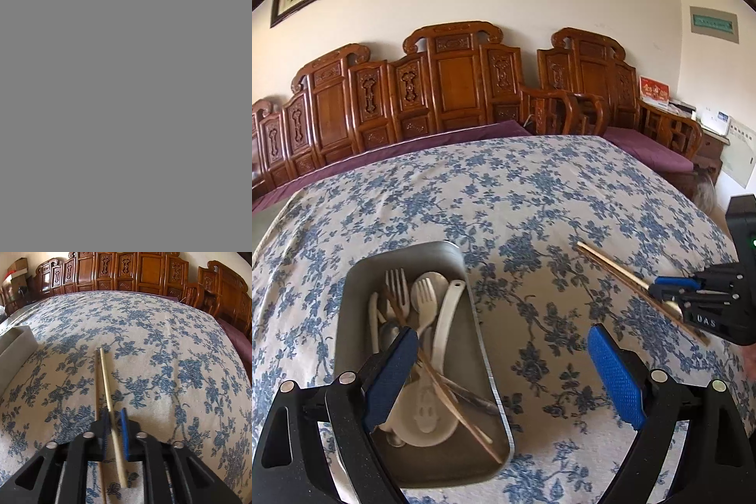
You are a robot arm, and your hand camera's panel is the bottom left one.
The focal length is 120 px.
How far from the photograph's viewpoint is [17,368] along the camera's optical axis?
159 mm

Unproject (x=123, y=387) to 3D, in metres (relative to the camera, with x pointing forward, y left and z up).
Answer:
(0.152, 0.003, -0.011)

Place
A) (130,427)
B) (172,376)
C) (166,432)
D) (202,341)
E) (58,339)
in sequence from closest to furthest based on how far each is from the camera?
(130,427), (166,432), (172,376), (58,339), (202,341)

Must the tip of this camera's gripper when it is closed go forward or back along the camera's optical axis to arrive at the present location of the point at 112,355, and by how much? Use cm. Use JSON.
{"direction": "forward", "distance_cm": 5.9}

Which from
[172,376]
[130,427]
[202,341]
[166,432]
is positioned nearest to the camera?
[130,427]

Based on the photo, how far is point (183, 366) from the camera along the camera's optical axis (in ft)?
0.591

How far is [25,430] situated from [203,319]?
1.885 feet

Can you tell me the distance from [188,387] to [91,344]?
0.177m

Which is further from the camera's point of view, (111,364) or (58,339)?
(58,339)

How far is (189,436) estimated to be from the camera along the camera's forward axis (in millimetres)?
114

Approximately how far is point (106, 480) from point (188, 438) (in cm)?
10.1

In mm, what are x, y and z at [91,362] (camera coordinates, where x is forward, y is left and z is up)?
(176, 52, 24)

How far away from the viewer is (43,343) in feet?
0.695

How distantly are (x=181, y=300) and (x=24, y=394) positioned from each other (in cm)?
111.2

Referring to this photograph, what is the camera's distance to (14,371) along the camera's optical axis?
0.153 meters

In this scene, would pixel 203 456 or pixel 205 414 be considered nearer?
pixel 203 456

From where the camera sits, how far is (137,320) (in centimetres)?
27.1

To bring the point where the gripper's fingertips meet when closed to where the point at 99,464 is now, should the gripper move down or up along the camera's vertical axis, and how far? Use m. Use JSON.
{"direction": "down", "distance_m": 0.044}

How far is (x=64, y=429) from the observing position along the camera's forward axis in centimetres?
11.3

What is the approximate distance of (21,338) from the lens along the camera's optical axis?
0.497 ft

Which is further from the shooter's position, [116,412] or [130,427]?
[116,412]

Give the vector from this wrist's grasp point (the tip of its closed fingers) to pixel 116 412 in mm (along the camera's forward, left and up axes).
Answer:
(3, -1, 2)

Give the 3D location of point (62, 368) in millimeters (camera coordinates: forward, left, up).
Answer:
(169, 99, 17)

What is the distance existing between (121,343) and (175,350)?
101mm

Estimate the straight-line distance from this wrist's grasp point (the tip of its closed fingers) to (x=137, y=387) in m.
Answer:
0.047

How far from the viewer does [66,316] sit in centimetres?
29.0

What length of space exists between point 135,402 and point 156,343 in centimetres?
12.9
